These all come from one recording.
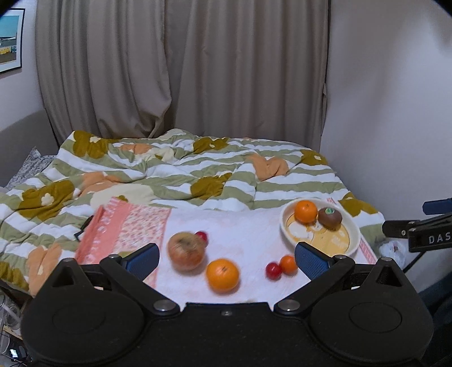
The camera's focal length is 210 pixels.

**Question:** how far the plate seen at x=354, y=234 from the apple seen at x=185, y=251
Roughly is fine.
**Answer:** around 15in

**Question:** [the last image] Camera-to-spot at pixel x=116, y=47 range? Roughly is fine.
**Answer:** around 38in

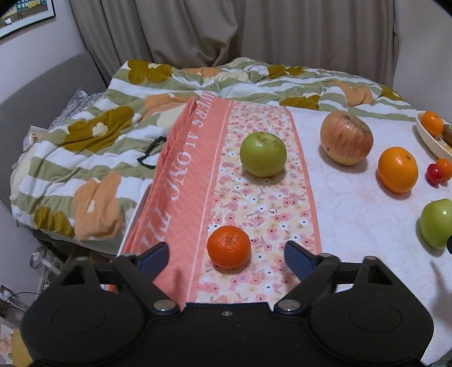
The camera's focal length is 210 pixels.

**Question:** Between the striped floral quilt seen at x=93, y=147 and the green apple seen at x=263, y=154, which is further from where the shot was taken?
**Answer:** the striped floral quilt

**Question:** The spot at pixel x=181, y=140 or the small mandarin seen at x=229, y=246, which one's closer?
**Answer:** the small mandarin seen at x=229, y=246

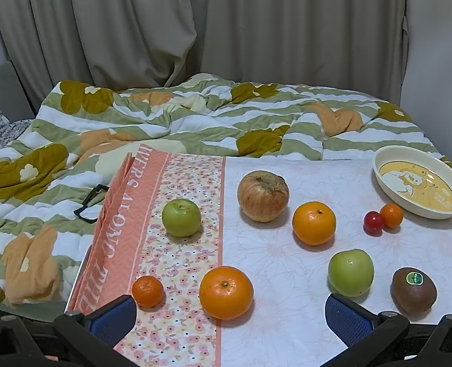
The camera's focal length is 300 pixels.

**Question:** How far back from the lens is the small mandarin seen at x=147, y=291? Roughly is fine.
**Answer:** around 12in

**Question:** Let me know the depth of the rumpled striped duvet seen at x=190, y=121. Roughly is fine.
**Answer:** around 41in

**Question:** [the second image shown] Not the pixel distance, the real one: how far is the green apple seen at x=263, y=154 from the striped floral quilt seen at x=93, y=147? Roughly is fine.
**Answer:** around 29in

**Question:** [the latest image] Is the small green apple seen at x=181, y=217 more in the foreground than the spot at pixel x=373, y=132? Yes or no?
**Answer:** yes

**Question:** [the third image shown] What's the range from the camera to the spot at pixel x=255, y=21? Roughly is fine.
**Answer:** around 53in

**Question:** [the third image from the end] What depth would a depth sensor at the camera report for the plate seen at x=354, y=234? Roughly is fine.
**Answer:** around 17in

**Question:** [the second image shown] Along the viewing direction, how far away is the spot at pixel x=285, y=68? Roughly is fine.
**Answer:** around 42in

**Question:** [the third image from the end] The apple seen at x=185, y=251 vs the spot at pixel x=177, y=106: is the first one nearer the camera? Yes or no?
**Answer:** yes

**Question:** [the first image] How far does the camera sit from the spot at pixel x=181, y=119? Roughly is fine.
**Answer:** around 56in

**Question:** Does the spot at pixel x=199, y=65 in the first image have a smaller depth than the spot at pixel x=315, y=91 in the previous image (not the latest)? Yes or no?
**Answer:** no

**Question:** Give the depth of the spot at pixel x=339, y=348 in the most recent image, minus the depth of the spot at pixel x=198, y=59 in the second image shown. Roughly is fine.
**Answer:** -35in

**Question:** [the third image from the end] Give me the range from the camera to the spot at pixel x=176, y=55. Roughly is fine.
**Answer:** around 45in

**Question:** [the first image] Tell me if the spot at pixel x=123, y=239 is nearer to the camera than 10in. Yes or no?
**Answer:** no

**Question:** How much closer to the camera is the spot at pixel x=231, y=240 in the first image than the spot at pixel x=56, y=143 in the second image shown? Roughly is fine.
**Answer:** 6in

